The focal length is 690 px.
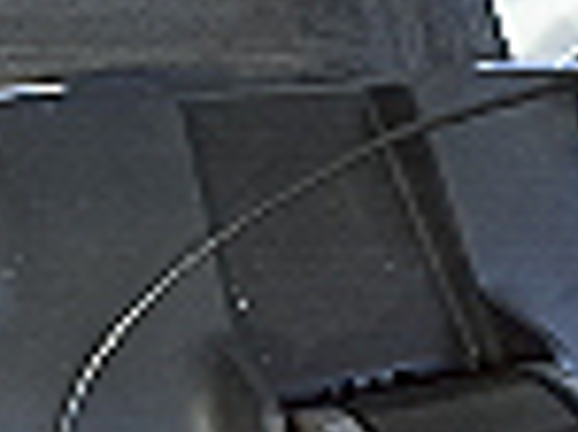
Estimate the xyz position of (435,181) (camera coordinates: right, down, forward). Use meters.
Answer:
(0.110, -0.025, 0.556)

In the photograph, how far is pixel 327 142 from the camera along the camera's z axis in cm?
57.3

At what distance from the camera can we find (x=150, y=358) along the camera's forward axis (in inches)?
16.06

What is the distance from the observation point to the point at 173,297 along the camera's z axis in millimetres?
429

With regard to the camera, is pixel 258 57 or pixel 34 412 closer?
pixel 34 412

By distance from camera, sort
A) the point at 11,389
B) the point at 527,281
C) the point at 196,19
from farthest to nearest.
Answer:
the point at 196,19 → the point at 527,281 → the point at 11,389

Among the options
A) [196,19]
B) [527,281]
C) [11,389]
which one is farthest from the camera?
[196,19]

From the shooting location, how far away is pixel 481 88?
600 mm

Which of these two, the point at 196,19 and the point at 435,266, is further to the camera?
the point at 196,19

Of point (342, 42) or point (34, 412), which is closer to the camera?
point (34, 412)

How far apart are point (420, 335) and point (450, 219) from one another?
0.093 m

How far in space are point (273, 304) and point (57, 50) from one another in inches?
16.74

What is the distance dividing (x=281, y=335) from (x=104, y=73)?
16.38 inches

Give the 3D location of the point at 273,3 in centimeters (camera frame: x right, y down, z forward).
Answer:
(-2.2, -25.5, 86.9)

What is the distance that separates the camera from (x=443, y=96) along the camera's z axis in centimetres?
58.0

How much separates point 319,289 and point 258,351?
0.070 meters

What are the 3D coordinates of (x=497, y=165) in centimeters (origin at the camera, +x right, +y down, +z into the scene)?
(16.0, -3.8, 57.6)

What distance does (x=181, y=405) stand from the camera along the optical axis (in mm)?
403

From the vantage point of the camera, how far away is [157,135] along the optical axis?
0.471 metres

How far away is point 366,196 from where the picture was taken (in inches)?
22.00

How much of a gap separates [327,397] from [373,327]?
0.219ft

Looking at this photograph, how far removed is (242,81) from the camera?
0.822m
